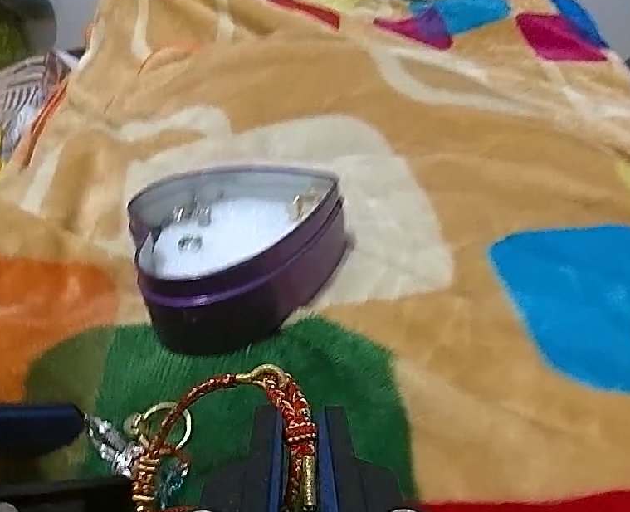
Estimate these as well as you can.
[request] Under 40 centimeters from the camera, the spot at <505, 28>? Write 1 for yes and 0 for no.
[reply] 0
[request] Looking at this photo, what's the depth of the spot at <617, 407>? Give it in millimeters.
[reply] 151 millimeters
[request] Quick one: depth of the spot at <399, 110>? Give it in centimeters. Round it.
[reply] 33 centimeters
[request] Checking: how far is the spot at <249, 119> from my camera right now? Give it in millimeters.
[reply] 340 millimeters
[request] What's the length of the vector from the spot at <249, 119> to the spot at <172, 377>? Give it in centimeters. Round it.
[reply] 21 centimeters
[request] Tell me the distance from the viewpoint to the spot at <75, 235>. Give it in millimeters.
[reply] 257 millimeters
